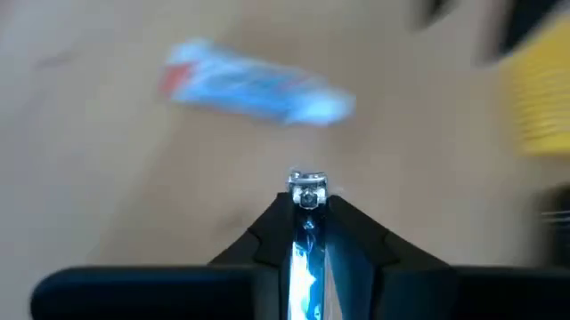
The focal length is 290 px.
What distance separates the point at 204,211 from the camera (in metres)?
0.148

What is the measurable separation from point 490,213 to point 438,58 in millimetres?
128

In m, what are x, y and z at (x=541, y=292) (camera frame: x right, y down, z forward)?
(0.032, 0.016, 0.035)

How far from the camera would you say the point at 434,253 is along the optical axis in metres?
0.185

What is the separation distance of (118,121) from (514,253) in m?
0.272

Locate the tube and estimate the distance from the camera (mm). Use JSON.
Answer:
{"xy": [254, 84], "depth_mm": 174}

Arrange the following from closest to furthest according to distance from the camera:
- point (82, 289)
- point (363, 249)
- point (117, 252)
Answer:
point (82, 289) → point (363, 249) → point (117, 252)

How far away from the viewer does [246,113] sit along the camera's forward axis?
17.0 cm

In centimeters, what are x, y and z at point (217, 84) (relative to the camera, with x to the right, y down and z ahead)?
(-3.8, -4.3, 16.5)

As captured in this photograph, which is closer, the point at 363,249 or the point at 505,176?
the point at 363,249

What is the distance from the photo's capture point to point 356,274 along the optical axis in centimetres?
7.2

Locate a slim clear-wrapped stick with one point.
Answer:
(305, 244)

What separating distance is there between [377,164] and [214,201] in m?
0.107

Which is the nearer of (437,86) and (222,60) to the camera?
(222,60)

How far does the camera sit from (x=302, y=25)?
0.656 ft

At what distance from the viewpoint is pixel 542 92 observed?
0.241 metres

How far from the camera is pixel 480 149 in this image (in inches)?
8.77

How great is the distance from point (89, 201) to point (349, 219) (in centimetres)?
12.1

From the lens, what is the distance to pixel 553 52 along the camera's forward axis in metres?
0.233
